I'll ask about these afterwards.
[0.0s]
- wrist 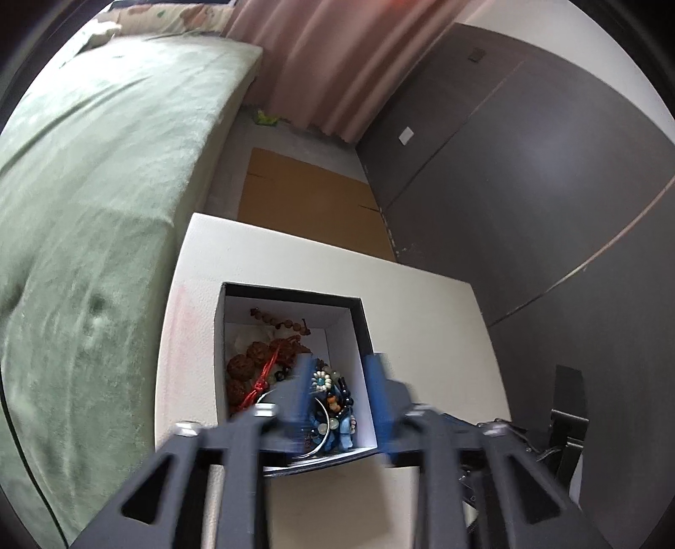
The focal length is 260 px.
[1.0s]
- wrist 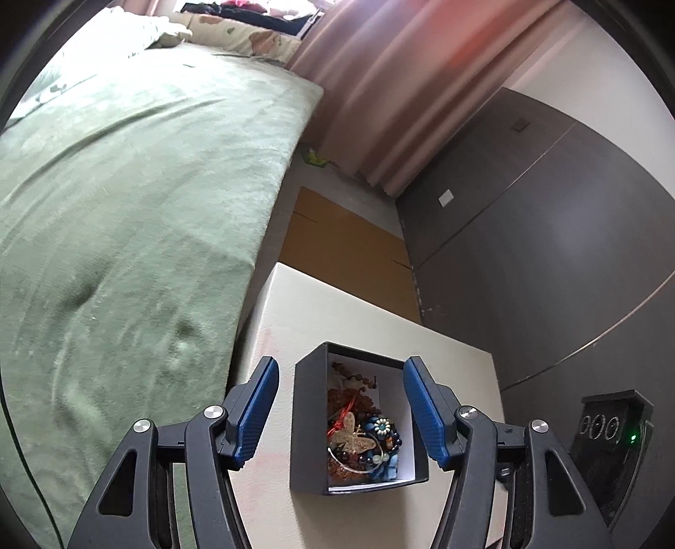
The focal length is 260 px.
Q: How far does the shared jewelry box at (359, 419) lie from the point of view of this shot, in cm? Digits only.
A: 20.4
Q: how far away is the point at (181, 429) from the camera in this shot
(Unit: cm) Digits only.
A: 6.8
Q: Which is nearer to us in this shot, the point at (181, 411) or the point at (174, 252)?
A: point at (181, 411)
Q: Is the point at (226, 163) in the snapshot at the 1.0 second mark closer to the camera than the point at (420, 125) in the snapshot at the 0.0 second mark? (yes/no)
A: yes
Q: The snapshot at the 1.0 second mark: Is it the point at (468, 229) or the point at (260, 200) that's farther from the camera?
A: point at (468, 229)
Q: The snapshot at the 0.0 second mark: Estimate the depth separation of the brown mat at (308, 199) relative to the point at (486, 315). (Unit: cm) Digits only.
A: 32.9
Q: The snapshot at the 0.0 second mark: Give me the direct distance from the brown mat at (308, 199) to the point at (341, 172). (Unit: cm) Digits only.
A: 38.2
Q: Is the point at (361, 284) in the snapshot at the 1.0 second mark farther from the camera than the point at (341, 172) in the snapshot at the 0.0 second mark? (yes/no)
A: no
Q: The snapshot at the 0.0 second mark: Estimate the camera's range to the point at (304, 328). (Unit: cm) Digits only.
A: 18.2
